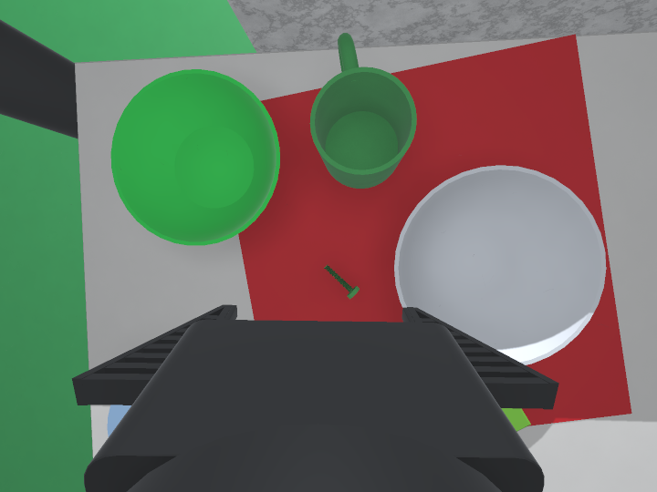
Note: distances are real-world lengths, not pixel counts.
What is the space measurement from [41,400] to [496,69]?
138.7 cm

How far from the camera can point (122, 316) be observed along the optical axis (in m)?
0.32

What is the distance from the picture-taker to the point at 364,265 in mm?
300

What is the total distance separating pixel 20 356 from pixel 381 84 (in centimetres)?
132.7

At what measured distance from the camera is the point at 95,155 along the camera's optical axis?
1.032 feet

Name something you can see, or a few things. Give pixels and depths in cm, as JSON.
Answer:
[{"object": "mug", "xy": [361, 121], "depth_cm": 29.0}, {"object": "bowl", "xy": [504, 260], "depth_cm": 28.6}, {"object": "bolt", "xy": [343, 282], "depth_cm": 29.3}]

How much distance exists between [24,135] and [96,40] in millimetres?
342

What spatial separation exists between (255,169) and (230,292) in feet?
0.35

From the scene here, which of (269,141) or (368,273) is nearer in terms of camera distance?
(269,141)

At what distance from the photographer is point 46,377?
1.05 meters

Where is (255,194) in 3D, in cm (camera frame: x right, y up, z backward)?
(-6.1, 4.2, -29.2)

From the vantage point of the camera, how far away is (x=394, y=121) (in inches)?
10.70

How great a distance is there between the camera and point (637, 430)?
0.29 m

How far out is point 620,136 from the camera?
0.28 m

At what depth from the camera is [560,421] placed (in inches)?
11.53

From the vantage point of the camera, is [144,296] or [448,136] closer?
[448,136]

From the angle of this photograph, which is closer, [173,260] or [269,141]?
[269,141]

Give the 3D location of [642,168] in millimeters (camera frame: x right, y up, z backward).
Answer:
(248, 61, -279)
